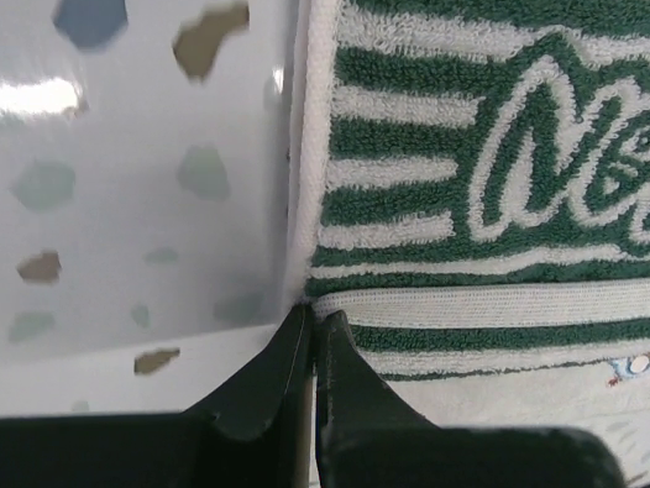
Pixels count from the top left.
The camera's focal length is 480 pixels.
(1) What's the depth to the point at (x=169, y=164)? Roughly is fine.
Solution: 0.11 metres
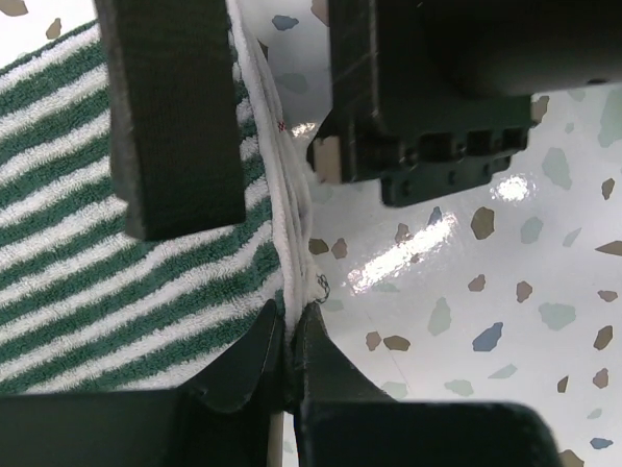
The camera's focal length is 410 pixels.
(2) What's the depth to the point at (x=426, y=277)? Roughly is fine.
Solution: 0.20 metres
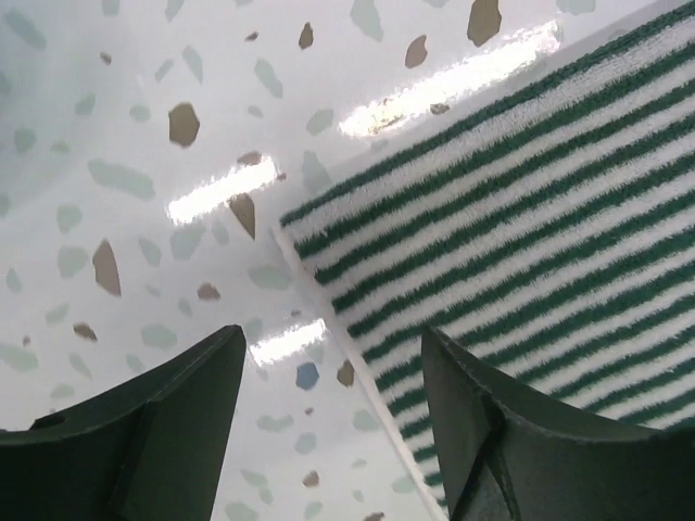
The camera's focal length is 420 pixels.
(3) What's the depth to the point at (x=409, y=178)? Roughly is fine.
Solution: 0.20 metres
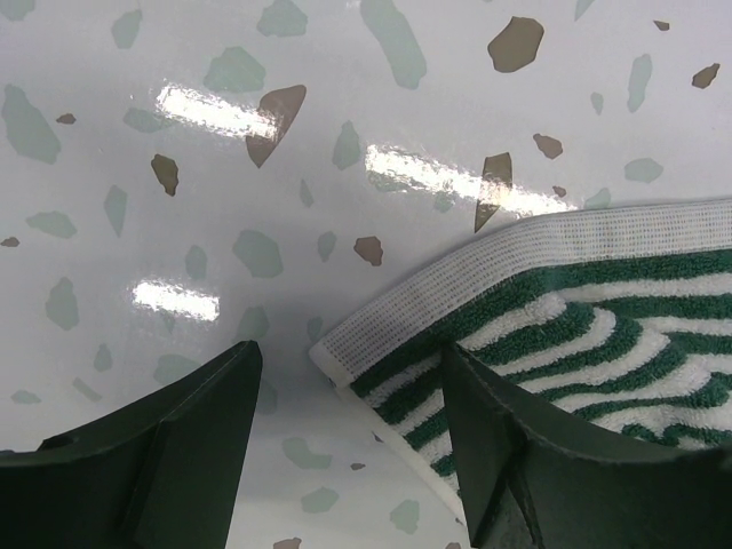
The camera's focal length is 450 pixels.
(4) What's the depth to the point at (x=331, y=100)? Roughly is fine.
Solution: 0.14 metres
